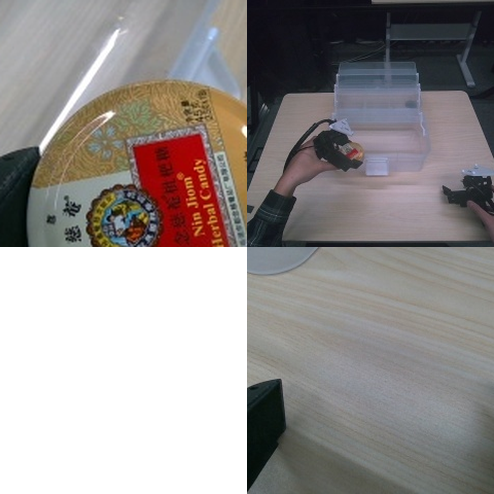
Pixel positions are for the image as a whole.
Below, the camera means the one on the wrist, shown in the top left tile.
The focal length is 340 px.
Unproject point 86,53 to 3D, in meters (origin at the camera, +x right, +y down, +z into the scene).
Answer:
(-0.029, -0.055, 0.278)

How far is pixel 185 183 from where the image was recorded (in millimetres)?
79

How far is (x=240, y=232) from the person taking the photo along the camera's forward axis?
76 millimetres

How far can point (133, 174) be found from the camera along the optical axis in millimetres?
79

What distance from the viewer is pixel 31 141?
0.247 meters

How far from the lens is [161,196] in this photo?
7.8cm

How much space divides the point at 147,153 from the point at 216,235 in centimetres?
2.5

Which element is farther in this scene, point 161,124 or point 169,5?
point 169,5

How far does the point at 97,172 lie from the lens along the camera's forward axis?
0.260ft

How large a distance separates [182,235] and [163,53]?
0.722 feet

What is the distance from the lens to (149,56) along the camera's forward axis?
0.278 m

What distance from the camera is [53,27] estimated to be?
0.288m

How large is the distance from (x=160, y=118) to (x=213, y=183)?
2.0 centimetres

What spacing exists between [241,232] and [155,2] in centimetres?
25.9

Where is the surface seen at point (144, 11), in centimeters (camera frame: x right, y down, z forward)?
(1.8, -9.5, 29.6)

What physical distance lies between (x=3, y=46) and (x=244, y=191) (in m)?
0.250

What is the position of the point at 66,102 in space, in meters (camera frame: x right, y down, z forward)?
(-0.043, -0.016, 0.260)

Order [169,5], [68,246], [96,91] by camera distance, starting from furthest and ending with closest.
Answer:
[169,5] > [96,91] > [68,246]

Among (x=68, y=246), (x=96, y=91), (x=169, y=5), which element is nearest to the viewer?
(x=68, y=246)

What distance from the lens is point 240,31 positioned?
0.954ft

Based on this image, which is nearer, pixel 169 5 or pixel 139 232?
pixel 139 232

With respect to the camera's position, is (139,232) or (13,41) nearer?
(139,232)
